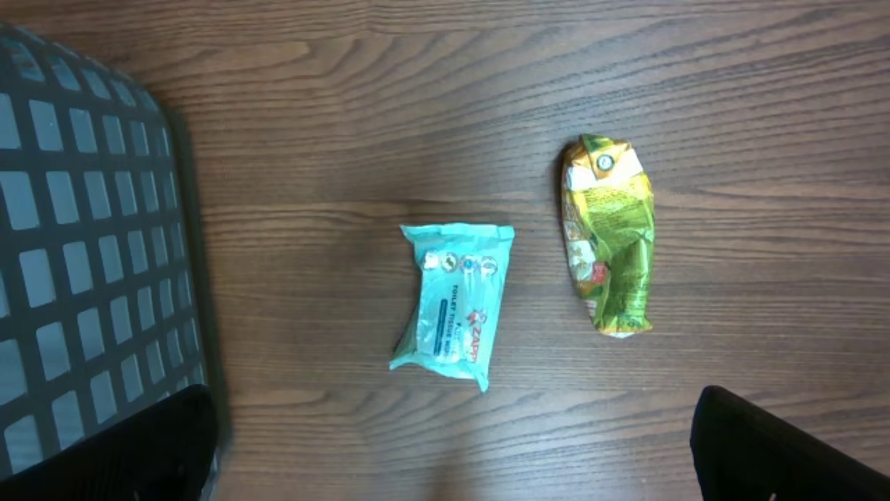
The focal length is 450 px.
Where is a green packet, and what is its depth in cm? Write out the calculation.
Pixel: (607, 188)
Endpoints: (605, 138), (613, 336)
Apparent size = sqrt((613 - 605)**2 + (336 - 138)**2) = 198 px
Actual size ~ 13.1 cm
Distance from the camera = focal length * actual size / apparent size = 450 * 13.1 / 198 = 29.8 cm
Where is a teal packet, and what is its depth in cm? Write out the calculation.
Pixel: (462, 251)
Endpoints: (445, 375), (458, 224)
Apparent size = sqrt((458 - 445)**2 + (375 - 224)**2) = 152 px
Actual size ~ 12.4 cm
Distance from the camera = focal length * actual size / apparent size = 450 * 12.4 / 152 = 36.7 cm
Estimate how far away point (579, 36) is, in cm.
32.6
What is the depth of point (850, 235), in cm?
33.3
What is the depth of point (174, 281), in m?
0.317
